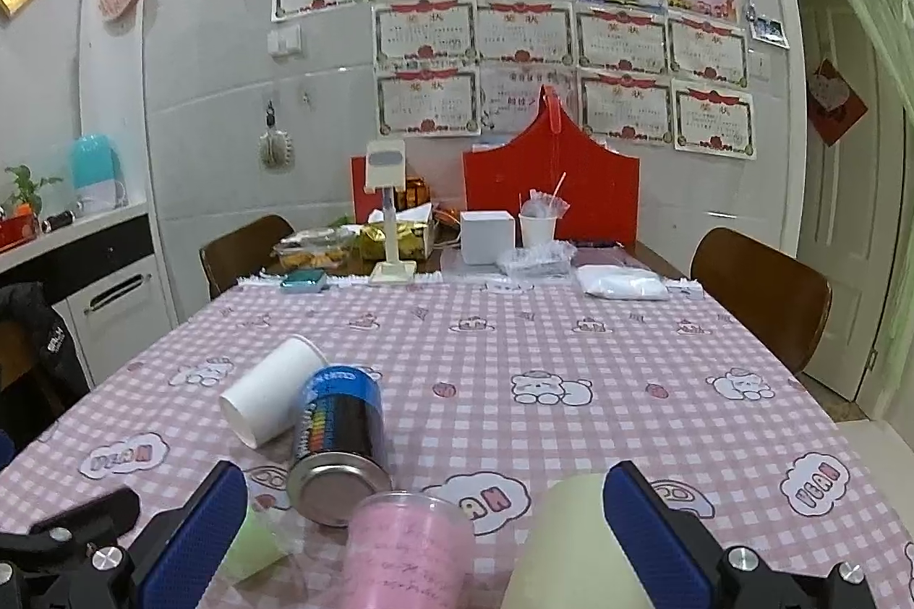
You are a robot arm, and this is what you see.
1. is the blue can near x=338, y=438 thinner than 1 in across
no
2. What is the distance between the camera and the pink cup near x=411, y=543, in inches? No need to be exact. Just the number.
8
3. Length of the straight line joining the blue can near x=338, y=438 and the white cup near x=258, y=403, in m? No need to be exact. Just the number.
0.11
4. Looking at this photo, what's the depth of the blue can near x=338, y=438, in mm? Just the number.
258
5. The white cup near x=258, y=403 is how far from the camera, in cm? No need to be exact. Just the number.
33
